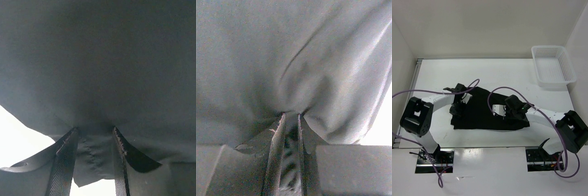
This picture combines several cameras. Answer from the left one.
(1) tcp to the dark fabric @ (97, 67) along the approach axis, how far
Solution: The dark fabric @ (97, 67): 0.008 m.
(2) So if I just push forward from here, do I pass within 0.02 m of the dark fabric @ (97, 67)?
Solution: No.
